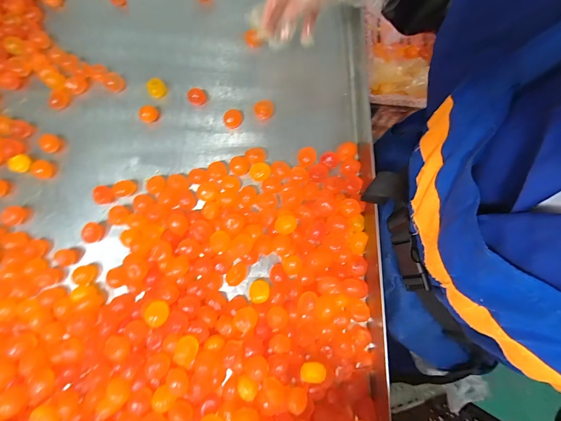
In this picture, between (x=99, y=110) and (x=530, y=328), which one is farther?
(x=99, y=110)

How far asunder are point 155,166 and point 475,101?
0.359m

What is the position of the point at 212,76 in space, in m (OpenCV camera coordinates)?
(-0.101, -0.197, 0.428)

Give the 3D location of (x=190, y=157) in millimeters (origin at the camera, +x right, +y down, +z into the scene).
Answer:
(-126, -74, 402)

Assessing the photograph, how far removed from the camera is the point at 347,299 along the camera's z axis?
355 millimetres

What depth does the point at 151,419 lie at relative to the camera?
12.33 inches

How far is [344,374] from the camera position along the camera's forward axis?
34.2cm

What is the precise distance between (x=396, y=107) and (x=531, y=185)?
434 mm

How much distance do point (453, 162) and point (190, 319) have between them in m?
0.298

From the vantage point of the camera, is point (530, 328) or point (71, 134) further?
point (71, 134)

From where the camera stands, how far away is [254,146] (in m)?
0.403

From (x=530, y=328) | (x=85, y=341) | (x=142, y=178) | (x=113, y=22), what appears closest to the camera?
(x=530, y=328)

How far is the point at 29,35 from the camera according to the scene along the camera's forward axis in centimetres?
40.5

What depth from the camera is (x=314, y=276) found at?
0.361m

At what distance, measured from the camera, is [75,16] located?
438mm

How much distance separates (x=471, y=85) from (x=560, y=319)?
17.2 cm

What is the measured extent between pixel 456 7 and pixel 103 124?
43.7 cm

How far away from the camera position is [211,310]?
0.346 metres

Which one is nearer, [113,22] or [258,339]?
[258,339]

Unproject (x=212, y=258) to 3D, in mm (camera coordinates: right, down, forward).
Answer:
(-85, 58, 363)

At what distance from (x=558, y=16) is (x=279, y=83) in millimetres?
303

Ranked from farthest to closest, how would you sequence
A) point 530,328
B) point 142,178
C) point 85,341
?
1. point 142,178
2. point 85,341
3. point 530,328

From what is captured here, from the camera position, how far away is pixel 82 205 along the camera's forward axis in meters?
0.378
